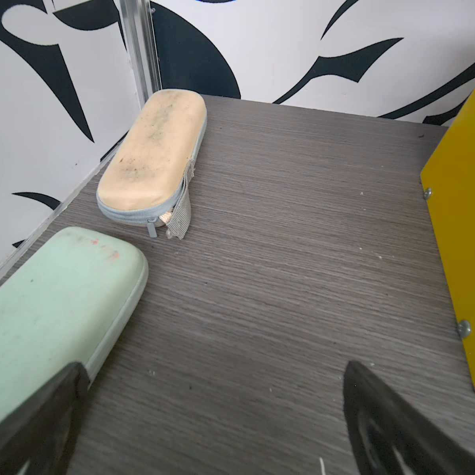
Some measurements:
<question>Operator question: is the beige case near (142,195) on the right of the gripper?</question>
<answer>no</answer>
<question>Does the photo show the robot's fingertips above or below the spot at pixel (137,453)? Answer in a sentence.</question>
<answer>The robot's fingertips appear above the spot at pixel (137,453) in the photo.</answer>
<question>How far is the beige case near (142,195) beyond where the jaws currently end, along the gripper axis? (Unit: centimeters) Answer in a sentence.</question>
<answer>For the fingertips to be even with the beige case near (142,195), the arm must advance 13.6 cm.</answer>
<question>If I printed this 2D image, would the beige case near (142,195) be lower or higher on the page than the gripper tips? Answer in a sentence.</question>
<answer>In the 2D image, the beige case near (142,195) appears higher than the gripper tips.</answer>
